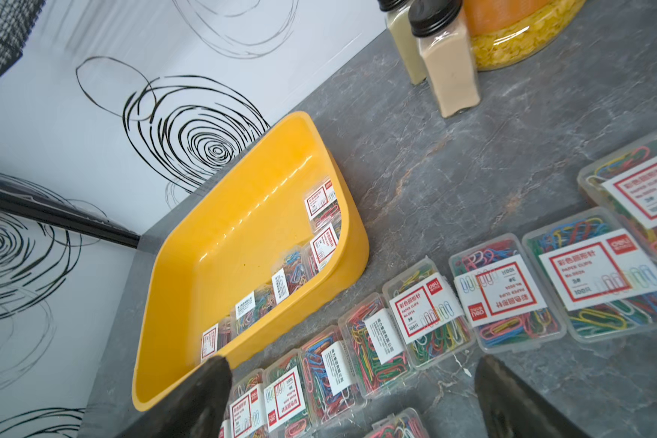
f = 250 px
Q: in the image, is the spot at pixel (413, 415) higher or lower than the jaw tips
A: lower
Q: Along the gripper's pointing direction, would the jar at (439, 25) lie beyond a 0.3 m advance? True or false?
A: false
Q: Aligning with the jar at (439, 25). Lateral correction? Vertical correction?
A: right: 0.069 m, up: 0.132 m
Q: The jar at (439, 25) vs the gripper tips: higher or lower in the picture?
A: higher
